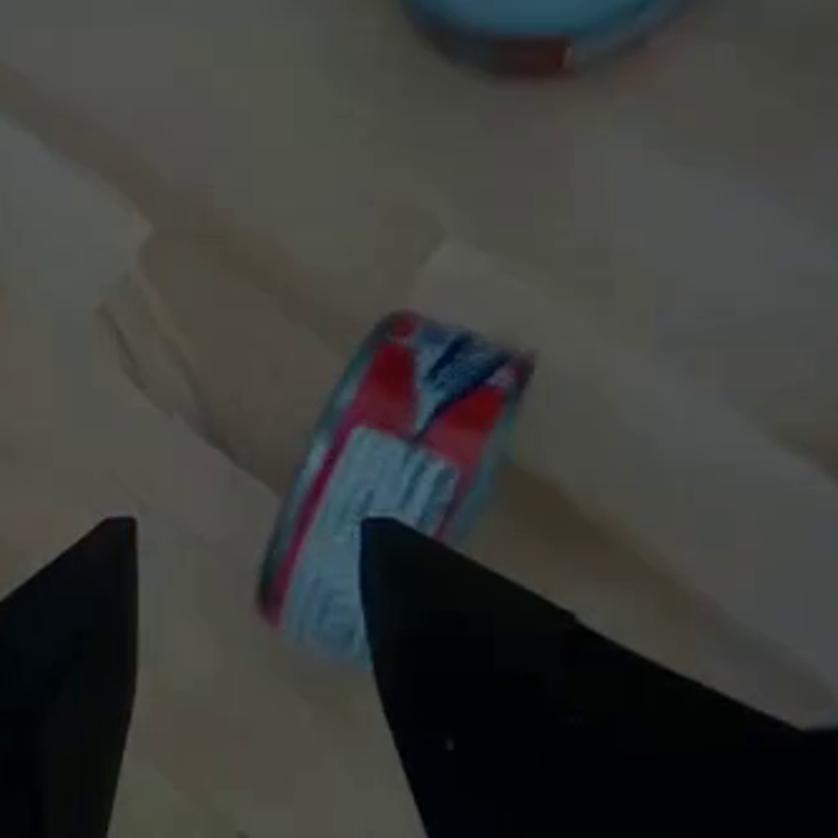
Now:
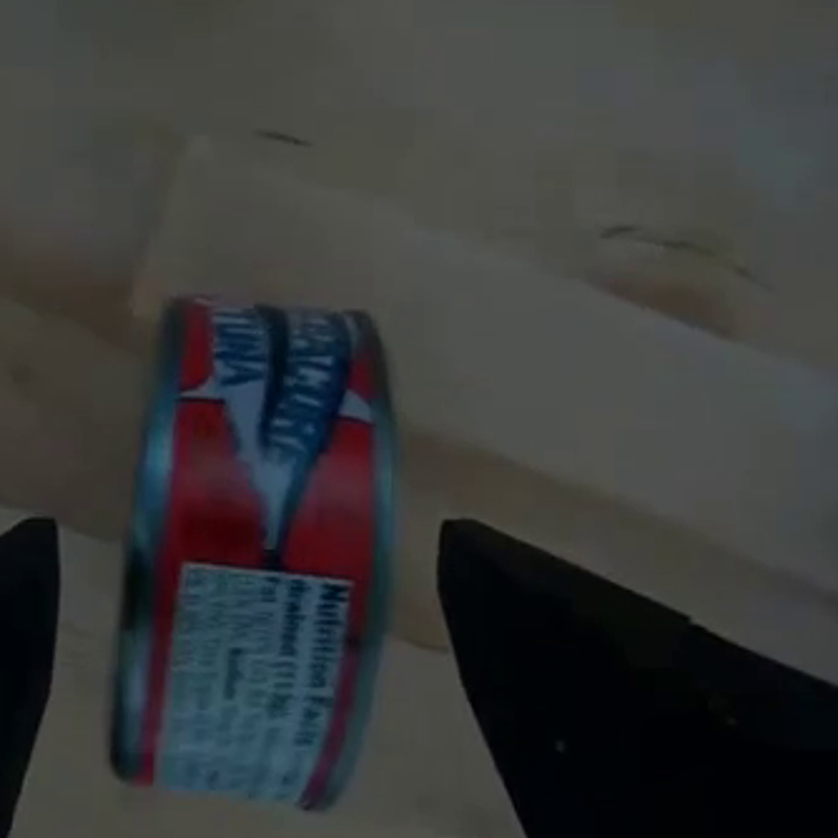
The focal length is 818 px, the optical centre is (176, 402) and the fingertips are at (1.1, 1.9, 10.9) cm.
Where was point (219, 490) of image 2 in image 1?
[394, 391]
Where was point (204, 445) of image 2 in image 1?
[393, 366]
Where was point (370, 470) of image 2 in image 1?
[492, 416]
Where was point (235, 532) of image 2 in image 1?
[396, 416]
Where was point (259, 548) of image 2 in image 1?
[408, 429]
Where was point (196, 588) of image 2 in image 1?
[361, 441]
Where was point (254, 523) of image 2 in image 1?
[410, 415]
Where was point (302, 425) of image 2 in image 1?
[457, 377]
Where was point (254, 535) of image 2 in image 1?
[408, 421]
